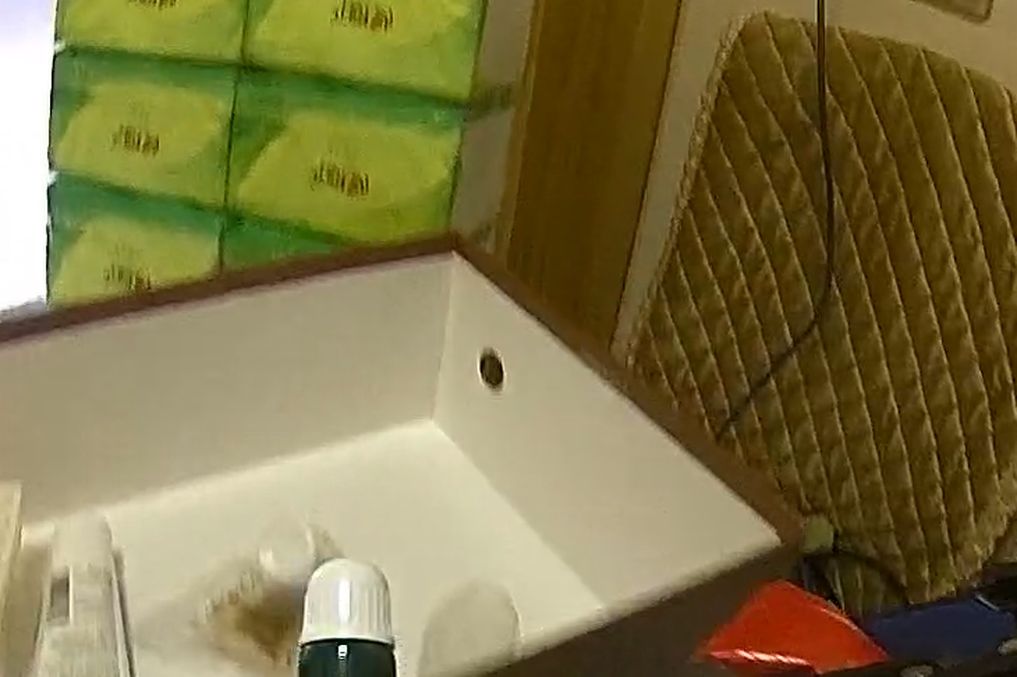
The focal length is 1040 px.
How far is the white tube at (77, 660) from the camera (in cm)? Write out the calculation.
Actual size ≈ 3.9 cm
Edges: (36, 661), (130, 659)
Apparent size = √((130 − 36)² + (661 − 659)²) = 94 px
Depth = focal length × actual size ÷ apparent size = 1040 × 3.9 ÷ 94 = 43.1 cm
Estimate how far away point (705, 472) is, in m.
0.39
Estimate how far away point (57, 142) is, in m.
0.60
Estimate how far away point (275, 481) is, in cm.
53.4
